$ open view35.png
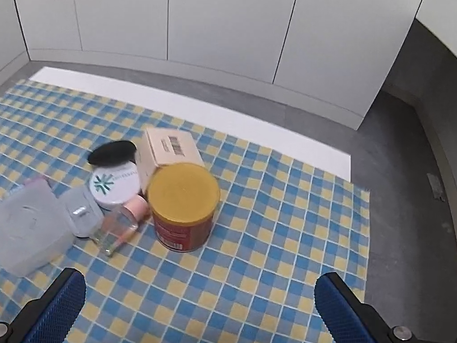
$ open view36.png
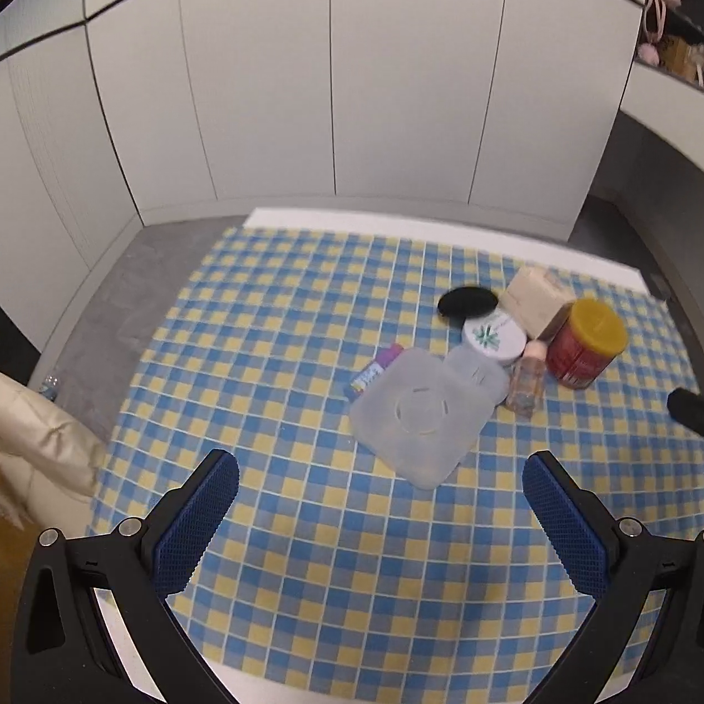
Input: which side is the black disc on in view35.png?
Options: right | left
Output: left
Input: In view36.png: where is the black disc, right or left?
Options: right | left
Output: right
